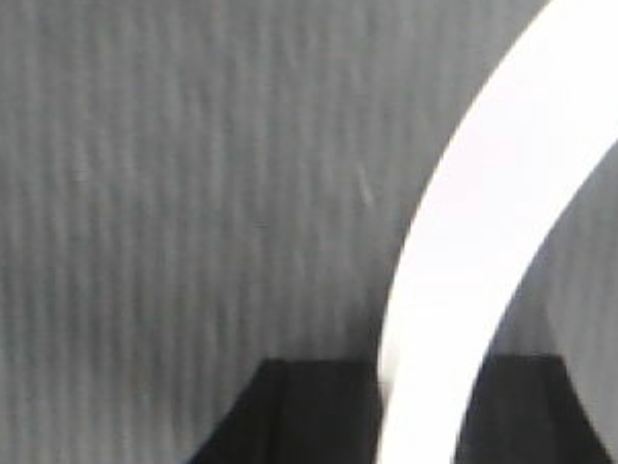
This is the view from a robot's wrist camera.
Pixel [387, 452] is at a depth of 99 millimetres.
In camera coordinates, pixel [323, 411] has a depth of 101 millimetres.
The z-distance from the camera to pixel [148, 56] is 106 millimetres.
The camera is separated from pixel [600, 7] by 94 millimetres.
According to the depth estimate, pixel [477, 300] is 100 millimetres from the camera.
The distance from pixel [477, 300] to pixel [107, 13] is 47 millimetres.
